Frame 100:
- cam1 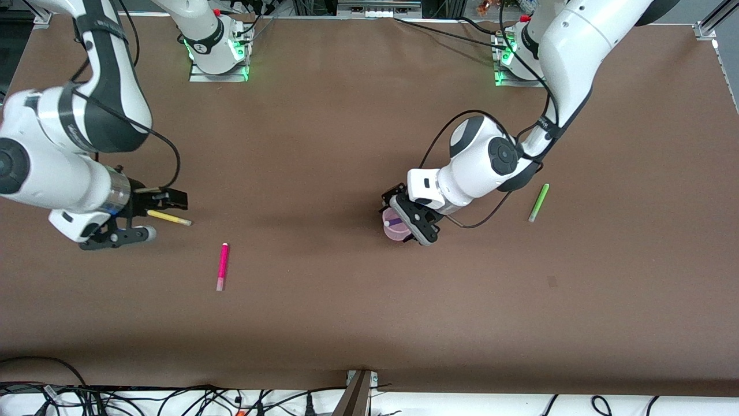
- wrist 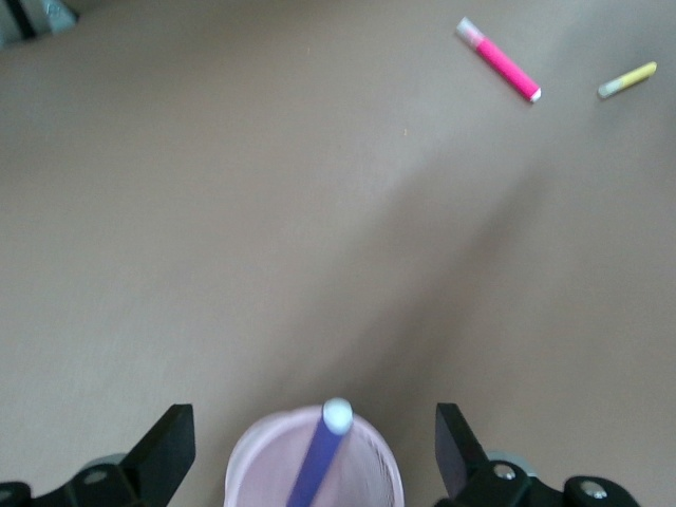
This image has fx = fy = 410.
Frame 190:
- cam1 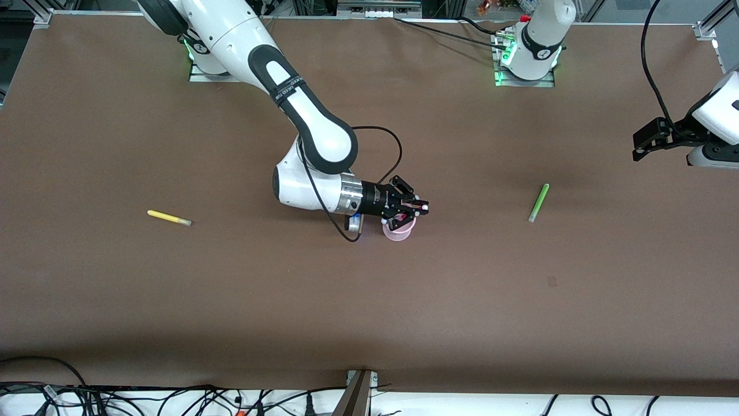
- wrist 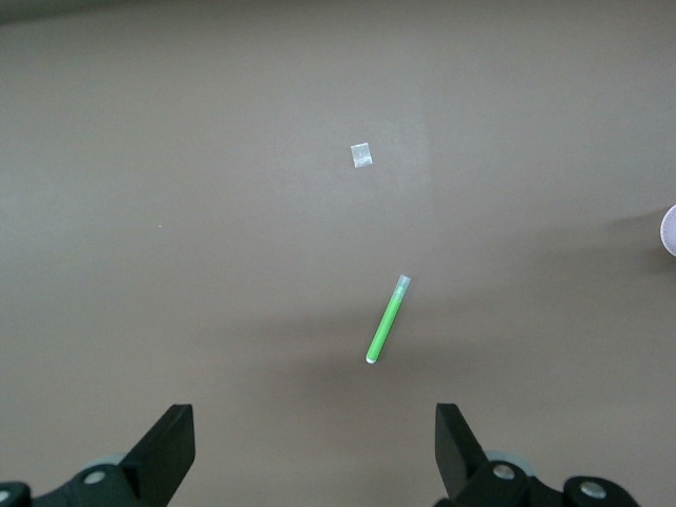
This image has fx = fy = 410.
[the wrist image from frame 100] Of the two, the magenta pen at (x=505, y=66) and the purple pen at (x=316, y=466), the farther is the magenta pen.
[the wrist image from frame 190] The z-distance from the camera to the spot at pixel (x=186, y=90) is 565 mm.
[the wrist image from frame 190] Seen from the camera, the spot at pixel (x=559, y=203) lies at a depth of 550 mm.
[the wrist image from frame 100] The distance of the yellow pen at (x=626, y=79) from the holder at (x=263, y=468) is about 675 mm.
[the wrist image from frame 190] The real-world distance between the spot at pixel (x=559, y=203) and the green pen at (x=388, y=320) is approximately 281 mm.
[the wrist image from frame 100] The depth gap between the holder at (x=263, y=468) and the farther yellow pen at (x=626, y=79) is 308 mm.
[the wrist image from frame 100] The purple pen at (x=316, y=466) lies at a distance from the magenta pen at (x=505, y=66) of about 510 mm.
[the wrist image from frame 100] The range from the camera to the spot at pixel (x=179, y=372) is 292 mm.
